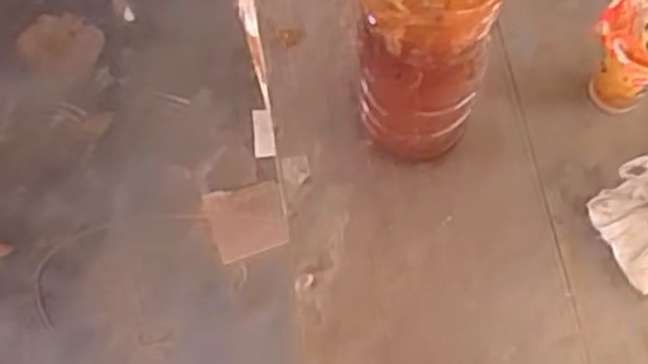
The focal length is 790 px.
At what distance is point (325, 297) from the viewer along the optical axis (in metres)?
0.583

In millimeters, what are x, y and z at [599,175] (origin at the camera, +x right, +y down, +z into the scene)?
(211, -5, 584)

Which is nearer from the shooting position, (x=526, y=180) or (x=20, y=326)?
(x=526, y=180)

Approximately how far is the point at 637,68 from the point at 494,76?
0.144 m

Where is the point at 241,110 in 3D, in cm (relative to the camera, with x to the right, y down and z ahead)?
(-15.4, -13.8, 159.0)

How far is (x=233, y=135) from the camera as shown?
1.543 m

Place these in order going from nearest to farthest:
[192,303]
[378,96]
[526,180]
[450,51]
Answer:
[450,51] < [378,96] < [526,180] < [192,303]

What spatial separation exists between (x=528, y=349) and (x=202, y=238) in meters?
0.992

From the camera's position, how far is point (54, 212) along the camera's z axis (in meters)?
1.512

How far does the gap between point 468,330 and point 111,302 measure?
1017 millimetres

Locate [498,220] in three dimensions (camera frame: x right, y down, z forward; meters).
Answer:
(0.133, 0.029, 0.590)

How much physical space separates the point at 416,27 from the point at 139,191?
115.3cm

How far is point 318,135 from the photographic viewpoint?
2.049ft

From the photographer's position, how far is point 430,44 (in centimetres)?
44.7

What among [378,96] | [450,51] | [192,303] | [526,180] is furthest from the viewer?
[192,303]

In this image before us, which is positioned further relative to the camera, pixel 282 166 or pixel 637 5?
pixel 282 166

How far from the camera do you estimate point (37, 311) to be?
146.2cm

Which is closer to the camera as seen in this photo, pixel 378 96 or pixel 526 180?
pixel 378 96

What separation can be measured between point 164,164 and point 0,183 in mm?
294

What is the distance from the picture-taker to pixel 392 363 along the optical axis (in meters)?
0.562

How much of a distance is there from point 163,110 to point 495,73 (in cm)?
101.2

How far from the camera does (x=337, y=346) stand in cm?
57.1

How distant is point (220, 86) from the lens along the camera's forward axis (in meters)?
1.614
